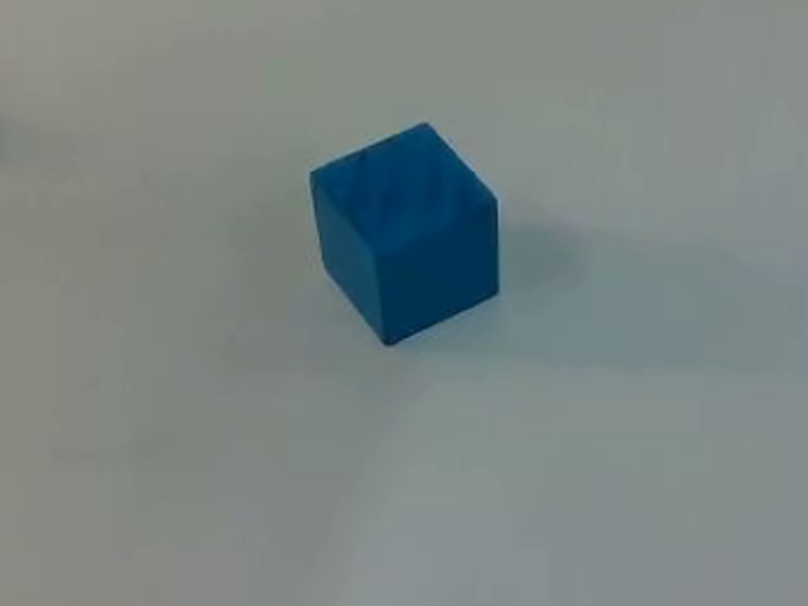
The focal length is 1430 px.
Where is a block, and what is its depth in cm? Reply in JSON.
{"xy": [407, 219], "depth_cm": 47.9}
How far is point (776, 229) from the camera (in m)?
0.53
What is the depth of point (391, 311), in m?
0.49
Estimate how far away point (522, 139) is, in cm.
57.4
